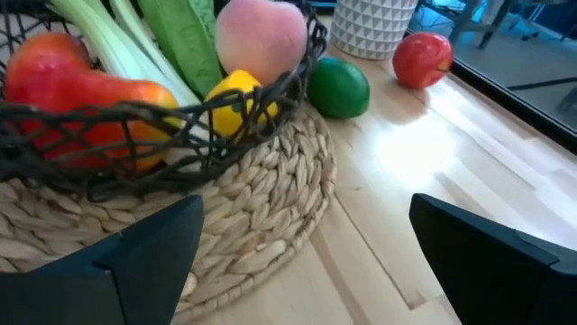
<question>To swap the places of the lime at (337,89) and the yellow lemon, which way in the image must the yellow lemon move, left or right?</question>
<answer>right</answer>
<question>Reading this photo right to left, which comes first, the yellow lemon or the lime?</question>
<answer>the lime</answer>
